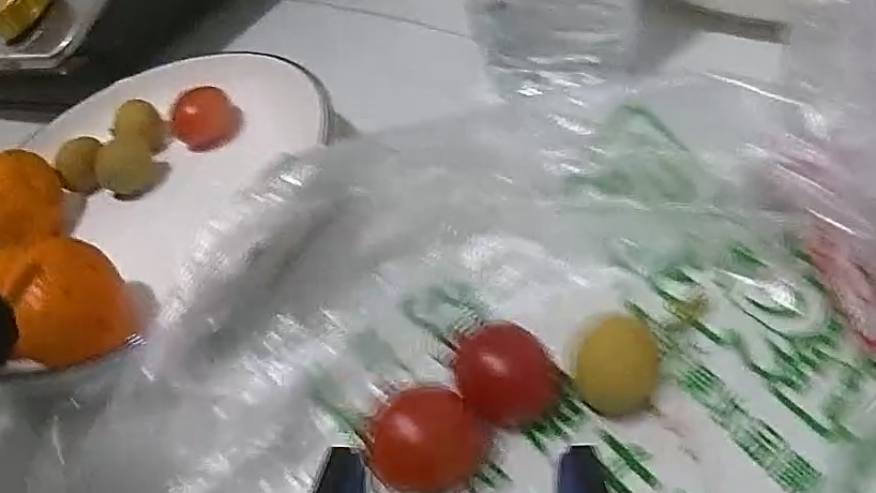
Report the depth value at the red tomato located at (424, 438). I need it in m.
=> 0.150 metres.
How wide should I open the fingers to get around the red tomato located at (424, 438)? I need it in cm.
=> 2.7 centimetres.
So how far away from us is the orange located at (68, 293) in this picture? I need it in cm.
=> 17.0 centimetres.
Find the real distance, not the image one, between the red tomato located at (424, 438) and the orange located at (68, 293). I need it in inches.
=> 4.5 inches.
